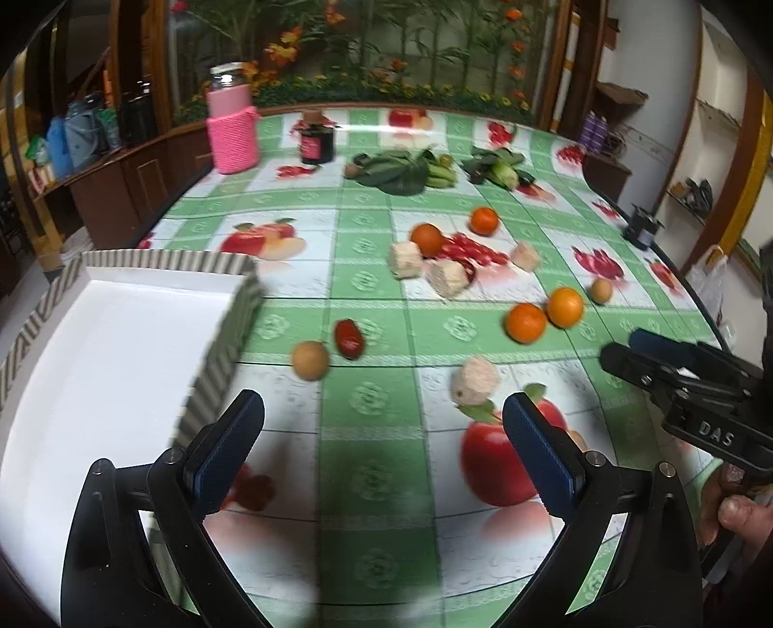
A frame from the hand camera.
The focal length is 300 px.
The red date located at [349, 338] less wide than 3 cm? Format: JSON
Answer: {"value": true}
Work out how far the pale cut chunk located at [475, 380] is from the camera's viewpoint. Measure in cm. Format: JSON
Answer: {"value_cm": 15.9}
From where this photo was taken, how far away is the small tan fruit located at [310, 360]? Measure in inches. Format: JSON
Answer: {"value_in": 6.4}
